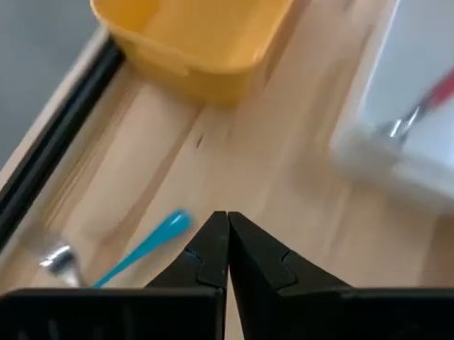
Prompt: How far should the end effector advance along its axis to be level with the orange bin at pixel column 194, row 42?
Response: ~216 mm

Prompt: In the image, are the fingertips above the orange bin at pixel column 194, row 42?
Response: No

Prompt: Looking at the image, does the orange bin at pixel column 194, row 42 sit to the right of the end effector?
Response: No

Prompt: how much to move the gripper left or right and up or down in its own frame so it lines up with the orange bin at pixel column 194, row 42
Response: 18 mm left, then 73 mm up

